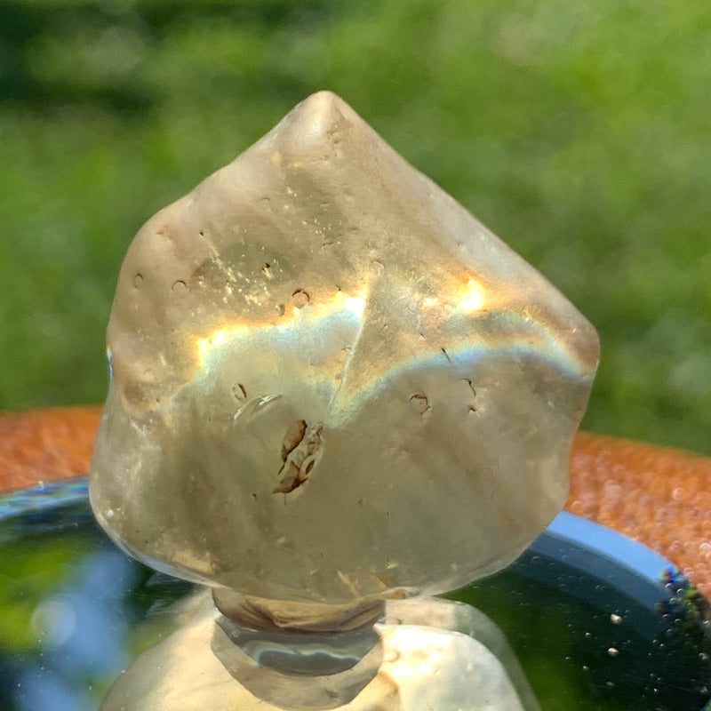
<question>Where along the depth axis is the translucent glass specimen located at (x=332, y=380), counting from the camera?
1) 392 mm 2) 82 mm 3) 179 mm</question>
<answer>2</answer>
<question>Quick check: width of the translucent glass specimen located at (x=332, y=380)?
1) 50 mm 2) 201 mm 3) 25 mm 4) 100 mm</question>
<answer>3</answer>
